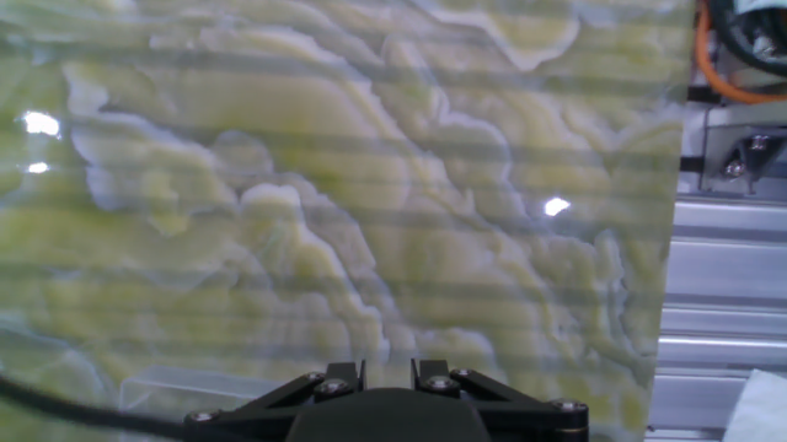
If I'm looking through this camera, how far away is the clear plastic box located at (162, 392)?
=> 0.312 metres from the camera.
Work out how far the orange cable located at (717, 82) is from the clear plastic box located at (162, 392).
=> approx 0.344 metres
